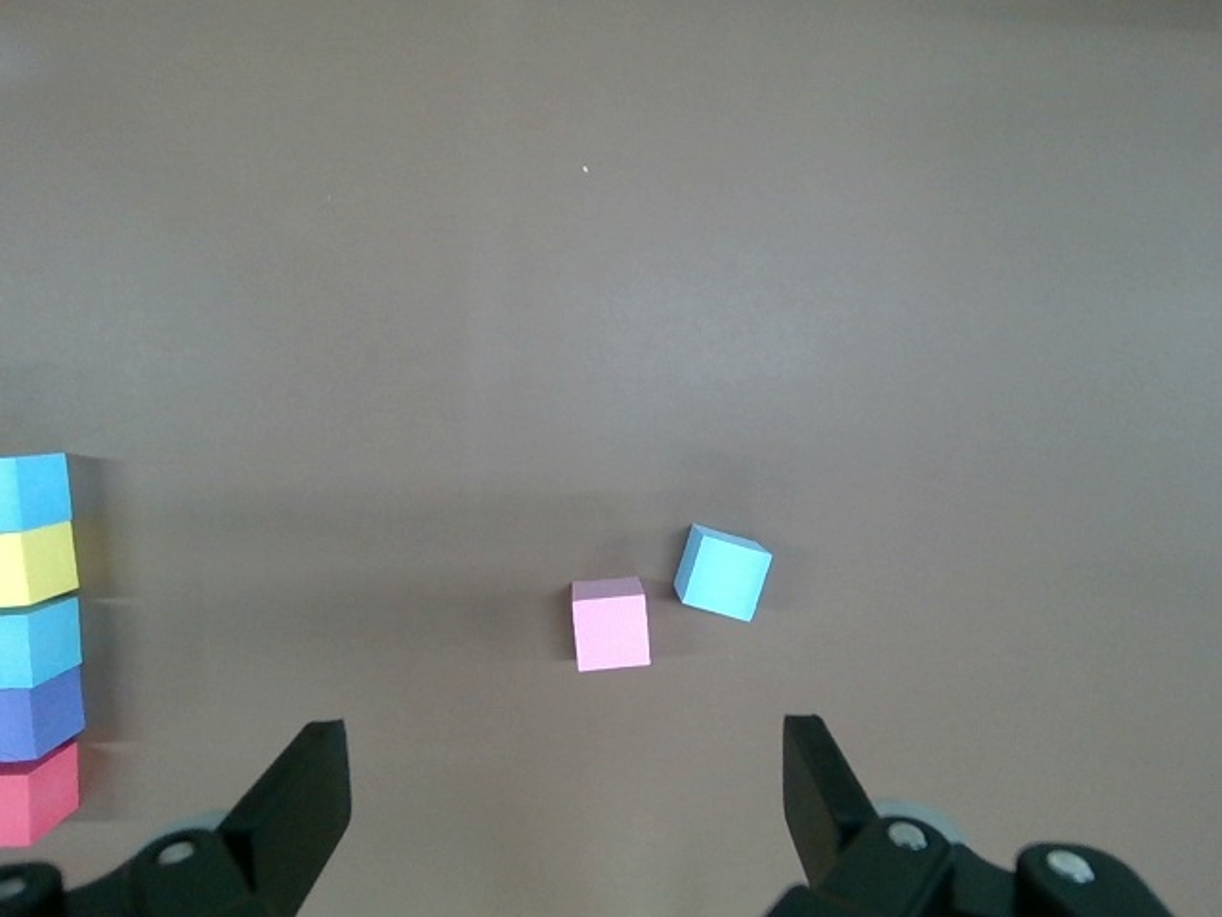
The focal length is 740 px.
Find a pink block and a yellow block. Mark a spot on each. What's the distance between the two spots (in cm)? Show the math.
Pink block: pixel (608, 606), depth ~ 60.5 cm
Yellow block: pixel (41, 554), depth ~ 60.4 cm
Difference across the image ~ 47.0 cm
Depth difference = 60.5 - 60.4 = 0.1 cm
Straight-line distance = sqrt(difference across the image**2 + depth difference**2) = sqrt(47.0**2 + 0.1**2) = 47.0 cm
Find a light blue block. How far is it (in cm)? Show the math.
Position in the image: (41, 635)
Edge pixels: (41, 604), (41, 682)
Size in pixels = 682 - 604 = 78 px
True size ~ 6.4 cm
Depth = focal length * true size / size in pixels = 740 * 6.4 / 78 = 60.7 cm
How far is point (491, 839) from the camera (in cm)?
68.0
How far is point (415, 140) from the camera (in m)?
0.62
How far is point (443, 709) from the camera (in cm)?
66.8
